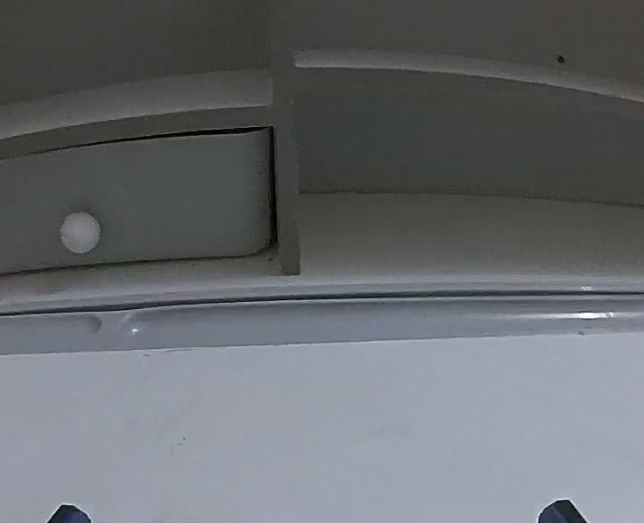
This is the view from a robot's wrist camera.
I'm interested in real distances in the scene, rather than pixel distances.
line length the spot at pixel (229, 299) to the spot at pixel (240, 421)	10 cm
nearer the camera, the spot at pixel (576, 225) or the spot at pixel (343, 400)	The spot at pixel (343, 400)
the spot at pixel (611, 448) vs the spot at pixel (14, 499) nearer	The spot at pixel (14, 499)
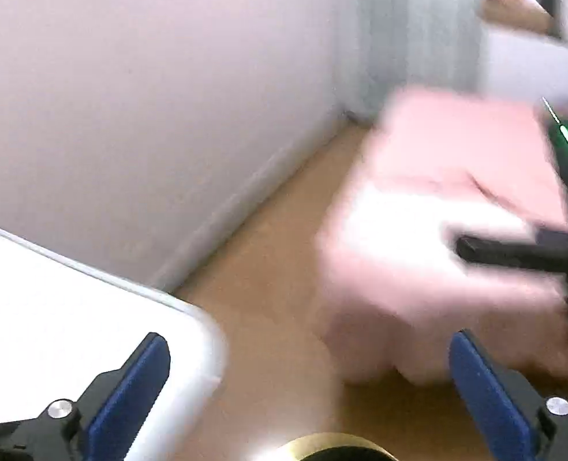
line length the spot at pixel (250, 117) to the spot at pixel (406, 432)	109 cm
nearer the camera, the spot at pixel (73, 296) or the spot at pixel (406, 432)	The spot at pixel (73, 296)
the spot at pixel (509, 289) vs the spot at pixel (50, 255) nearer	The spot at pixel (50, 255)
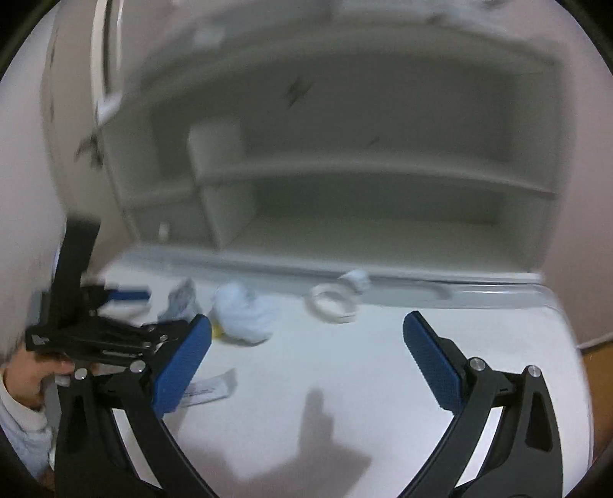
line length the spot at pixel (129, 168) to the spot at pixel (316, 407)	52 cm
nearer the camera, the spot at pixel (129, 168) or the spot at pixel (316, 407)	The spot at pixel (316, 407)
the spot at pixel (319, 364) vs the spot at pixel (333, 235) nearer	The spot at pixel (319, 364)
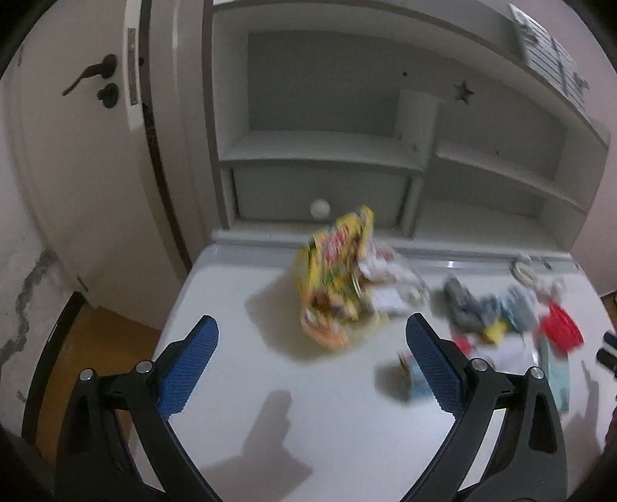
line length the spot at pixel (444, 253) to the spot at pixel (387, 343)	16 cm
nearer the camera, the spot at pixel (421, 91) or the spot at pixel (443, 197)	The spot at pixel (421, 91)
the spot at pixel (330, 116) vs the spot at pixel (387, 343) nearer	The spot at pixel (387, 343)
